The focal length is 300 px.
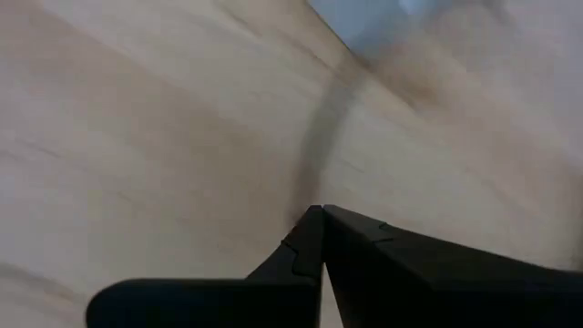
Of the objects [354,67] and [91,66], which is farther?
[354,67]

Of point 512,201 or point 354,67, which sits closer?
point 354,67

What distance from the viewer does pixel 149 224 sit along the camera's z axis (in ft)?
0.391

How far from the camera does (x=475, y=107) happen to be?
15.6cm

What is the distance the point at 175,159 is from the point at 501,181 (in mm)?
168

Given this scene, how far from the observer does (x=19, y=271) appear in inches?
4.29

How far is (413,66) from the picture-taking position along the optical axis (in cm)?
14.7

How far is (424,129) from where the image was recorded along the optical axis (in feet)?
0.489

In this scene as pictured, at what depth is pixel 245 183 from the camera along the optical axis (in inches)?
5.04

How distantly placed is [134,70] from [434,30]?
0.142 m

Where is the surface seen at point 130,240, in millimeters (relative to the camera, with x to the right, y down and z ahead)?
(-65, 30, 118)

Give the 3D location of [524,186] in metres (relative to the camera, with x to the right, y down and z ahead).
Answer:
(0.131, 0.011, 0.165)

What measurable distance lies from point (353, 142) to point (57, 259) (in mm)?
130

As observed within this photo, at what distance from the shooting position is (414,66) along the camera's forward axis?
147mm

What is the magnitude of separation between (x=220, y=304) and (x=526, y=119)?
196 mm

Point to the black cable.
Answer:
(318, 145)

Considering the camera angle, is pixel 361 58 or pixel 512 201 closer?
pixel 361 58

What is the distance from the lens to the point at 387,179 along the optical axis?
0.144m
